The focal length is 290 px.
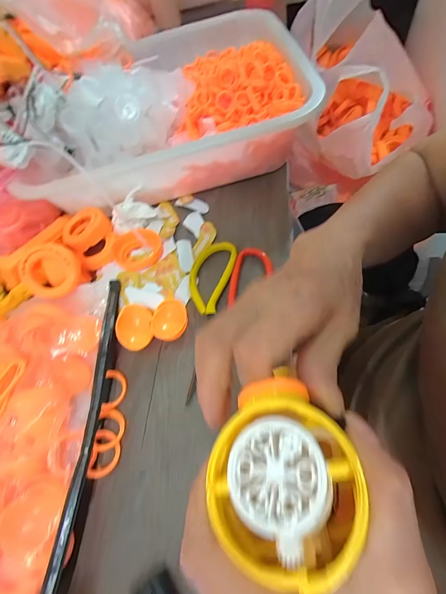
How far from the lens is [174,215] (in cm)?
38.9

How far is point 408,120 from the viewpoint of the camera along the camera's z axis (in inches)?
19.47

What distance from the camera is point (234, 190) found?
39.6 centimetres

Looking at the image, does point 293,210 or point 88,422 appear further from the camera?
point 293,210

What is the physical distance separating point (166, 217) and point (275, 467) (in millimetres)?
338

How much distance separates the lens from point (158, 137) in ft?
1.304

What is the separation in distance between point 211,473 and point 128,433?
18.3cm

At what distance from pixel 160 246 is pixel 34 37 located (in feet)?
1.141

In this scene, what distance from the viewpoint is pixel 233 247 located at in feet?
1.114

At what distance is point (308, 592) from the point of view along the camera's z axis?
0.088 meters

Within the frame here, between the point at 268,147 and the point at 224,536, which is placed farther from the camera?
the point at 268,147

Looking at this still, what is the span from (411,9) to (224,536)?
3.247 feet

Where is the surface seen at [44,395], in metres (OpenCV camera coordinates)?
(-0.159, 0.088, 0.263)

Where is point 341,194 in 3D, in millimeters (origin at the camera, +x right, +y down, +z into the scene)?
(245, -211, 608)

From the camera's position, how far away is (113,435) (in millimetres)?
267

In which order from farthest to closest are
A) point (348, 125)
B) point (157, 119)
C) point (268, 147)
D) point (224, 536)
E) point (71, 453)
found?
point (348, 125), point (157, 119), point (268, 147), point (71, 453), point (224, 536)

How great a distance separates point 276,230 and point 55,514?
1.093ft

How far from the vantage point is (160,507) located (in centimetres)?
23.7

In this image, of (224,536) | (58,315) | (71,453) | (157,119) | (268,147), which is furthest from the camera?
(157,119)

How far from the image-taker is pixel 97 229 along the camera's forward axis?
1.188 ft

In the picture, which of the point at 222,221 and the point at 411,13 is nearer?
the point at 222,221

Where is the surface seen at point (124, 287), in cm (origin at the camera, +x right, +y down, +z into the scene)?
(-11.2, -1.1, 33.5)
